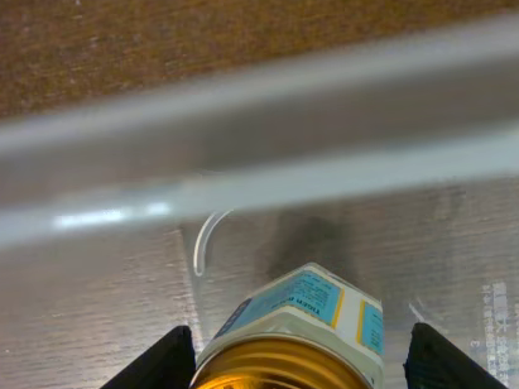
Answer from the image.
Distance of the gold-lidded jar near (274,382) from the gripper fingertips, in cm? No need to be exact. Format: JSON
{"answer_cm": 3}
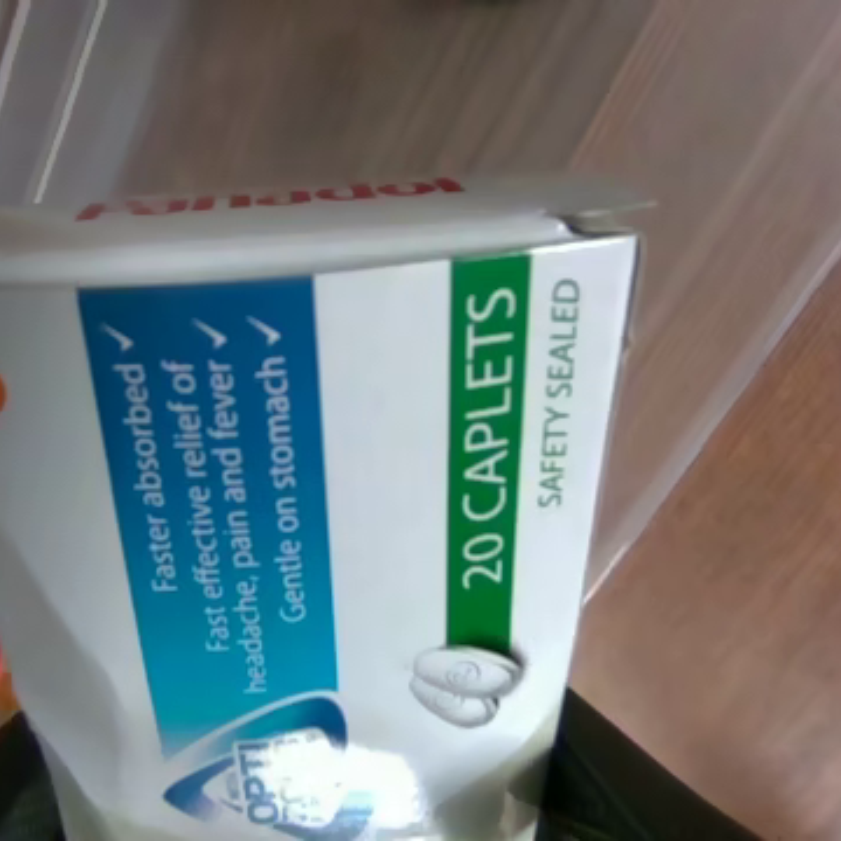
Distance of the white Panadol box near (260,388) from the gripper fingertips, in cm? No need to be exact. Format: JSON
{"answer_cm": 5}
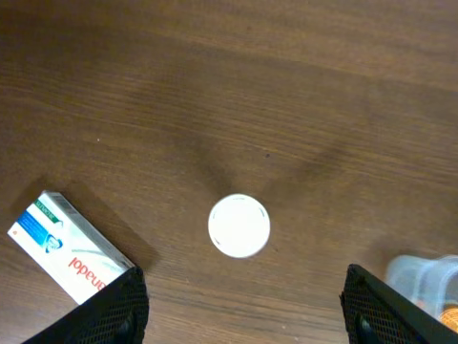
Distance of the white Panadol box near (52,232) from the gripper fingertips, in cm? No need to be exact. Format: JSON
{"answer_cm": 27}
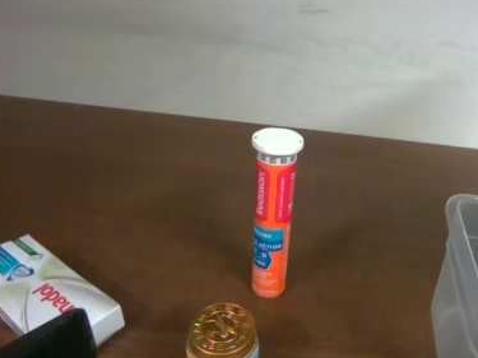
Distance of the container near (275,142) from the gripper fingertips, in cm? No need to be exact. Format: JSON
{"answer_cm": 19}
